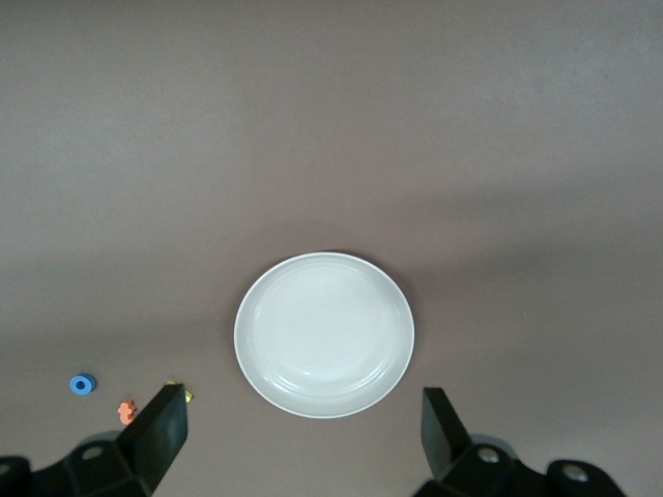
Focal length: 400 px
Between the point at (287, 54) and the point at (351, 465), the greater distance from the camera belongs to the point at (351, 465).
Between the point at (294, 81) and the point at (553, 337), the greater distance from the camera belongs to the point at (553, 337).
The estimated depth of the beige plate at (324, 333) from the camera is 462 millimetres.
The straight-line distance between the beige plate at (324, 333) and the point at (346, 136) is 221 millimetres.
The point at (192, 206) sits 428 millimetres from the camera.
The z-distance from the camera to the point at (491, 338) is 470 millimetres.
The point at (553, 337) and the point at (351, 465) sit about 296 millimetres from each other.
